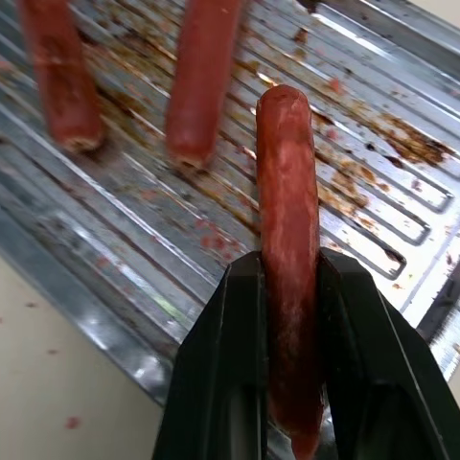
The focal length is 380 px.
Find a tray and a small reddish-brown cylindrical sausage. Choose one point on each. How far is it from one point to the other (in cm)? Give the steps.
Tray: at (448, 144), depth ≈ 13.0 cm
Small reddish-brown cylindrical sausage: at (67, 90), depth ≈ 11.4 cm
Gap in the image plane ≈ 12.4 cm
Depth gap = 13.0 - 11.4 = 1.6 cm
Distance = √(gap in the image plane² + depth gap²) = √(12.4² + 1.6²) = 12.5 cm
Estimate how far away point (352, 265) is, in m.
0.085
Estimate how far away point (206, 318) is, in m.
0.069
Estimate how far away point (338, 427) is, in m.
0.072
